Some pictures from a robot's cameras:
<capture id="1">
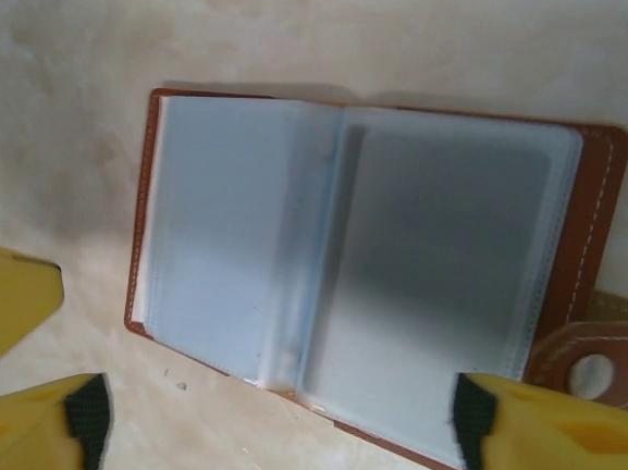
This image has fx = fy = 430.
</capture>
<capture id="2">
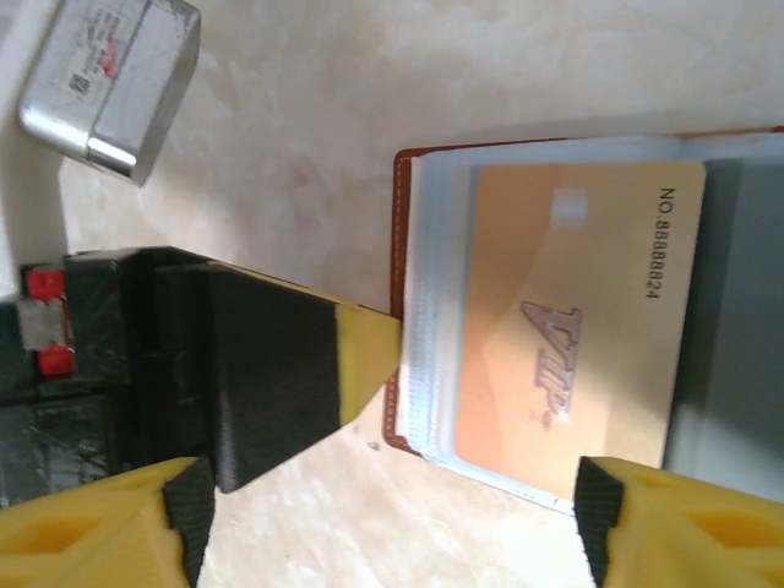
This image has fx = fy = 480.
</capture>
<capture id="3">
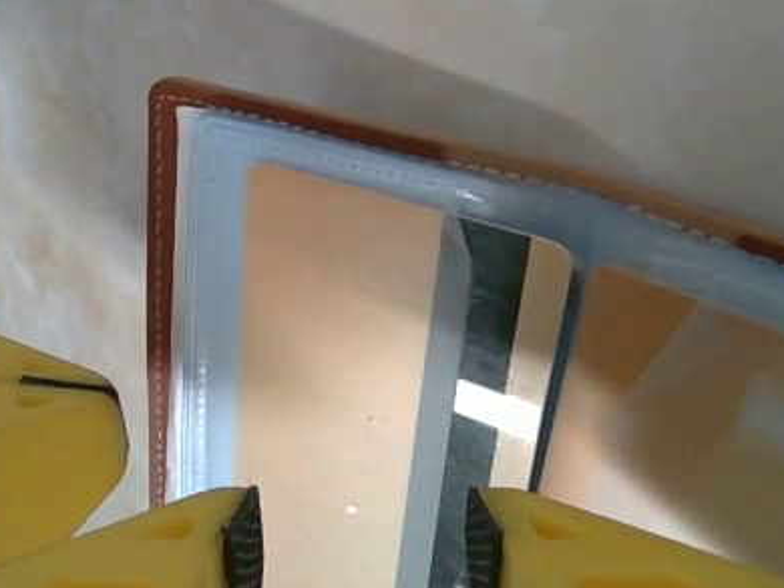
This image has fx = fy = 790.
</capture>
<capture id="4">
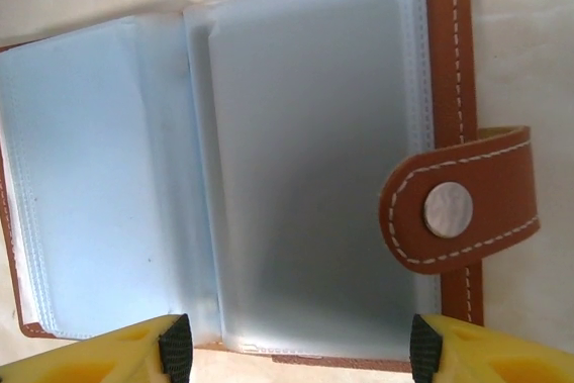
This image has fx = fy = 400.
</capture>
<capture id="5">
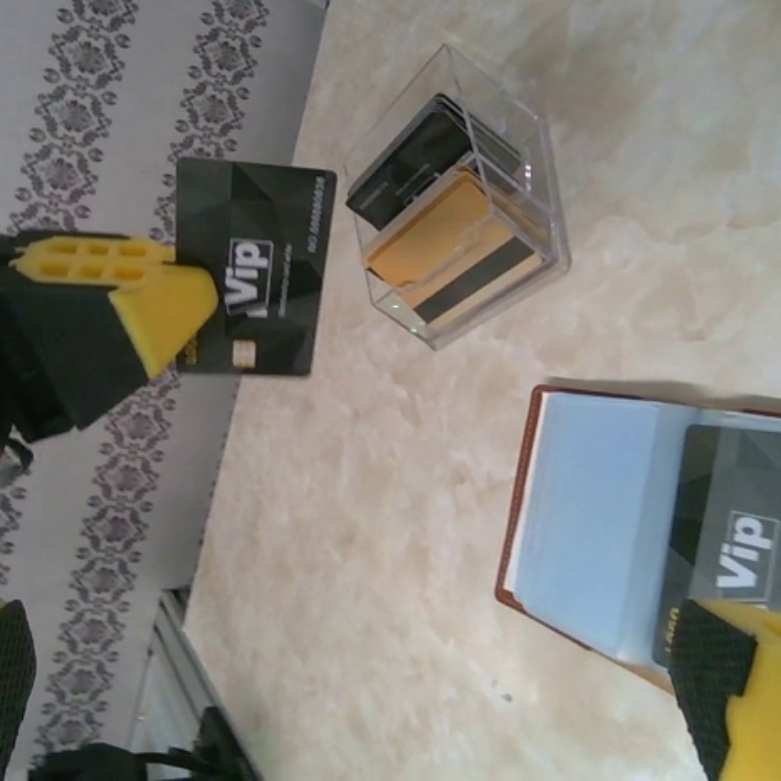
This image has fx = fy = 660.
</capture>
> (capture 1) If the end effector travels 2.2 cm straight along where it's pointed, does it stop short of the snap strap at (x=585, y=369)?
No.
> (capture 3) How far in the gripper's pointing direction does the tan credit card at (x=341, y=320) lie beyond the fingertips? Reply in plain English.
The fingertips would draw even with the tan credit card at (x=341, y=320) after a forward move of 3.8 cm.
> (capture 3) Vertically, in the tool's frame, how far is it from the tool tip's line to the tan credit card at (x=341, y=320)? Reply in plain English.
The TCP, moving up or down in the tool frame to center on the tan credit card at (x=341, y=320), needs to go 0.4 cm up.
